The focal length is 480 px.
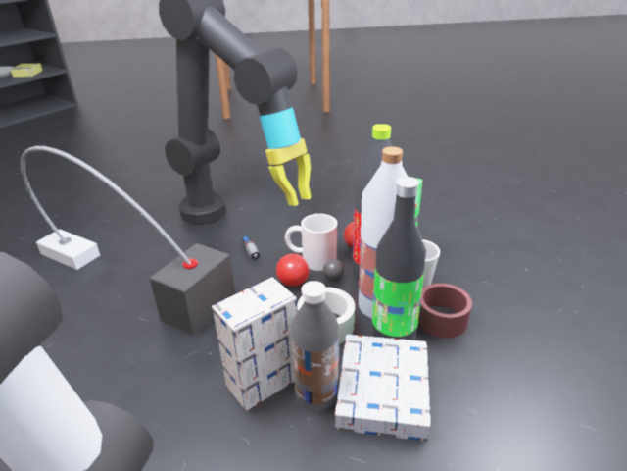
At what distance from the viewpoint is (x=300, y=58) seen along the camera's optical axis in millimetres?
2583

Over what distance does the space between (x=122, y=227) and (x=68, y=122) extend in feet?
2.92

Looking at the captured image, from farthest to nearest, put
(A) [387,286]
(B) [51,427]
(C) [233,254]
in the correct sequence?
(C) [233,254] > (A) [387,286] > (B) [51,427]

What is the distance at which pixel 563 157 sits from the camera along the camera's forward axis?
1.45 metres

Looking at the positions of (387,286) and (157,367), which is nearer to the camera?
(387,286)

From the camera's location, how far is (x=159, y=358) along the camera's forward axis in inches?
32.15

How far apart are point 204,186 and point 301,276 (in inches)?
14.56

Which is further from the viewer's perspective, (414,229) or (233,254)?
(233,254)

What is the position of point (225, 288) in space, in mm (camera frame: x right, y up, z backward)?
(-164, -100, -908)

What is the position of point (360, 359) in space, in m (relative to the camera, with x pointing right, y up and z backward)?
(0.073, -0.194, -0.759)

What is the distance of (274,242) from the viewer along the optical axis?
3.619ft

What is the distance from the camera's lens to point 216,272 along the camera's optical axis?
2.846 ft

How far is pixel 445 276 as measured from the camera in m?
0.99

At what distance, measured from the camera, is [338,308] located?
890mm

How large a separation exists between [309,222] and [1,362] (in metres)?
0.69

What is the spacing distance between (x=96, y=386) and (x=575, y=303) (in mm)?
855

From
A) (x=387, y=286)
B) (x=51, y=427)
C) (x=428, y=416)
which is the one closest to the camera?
(x=51, y=427)

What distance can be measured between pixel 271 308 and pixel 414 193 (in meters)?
0.26

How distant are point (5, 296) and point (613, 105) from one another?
2071 millimetres

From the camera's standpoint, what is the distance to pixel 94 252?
1.06m

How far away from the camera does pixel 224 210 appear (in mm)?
1205

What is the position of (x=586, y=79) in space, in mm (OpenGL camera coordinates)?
(1197, 681, -2125)
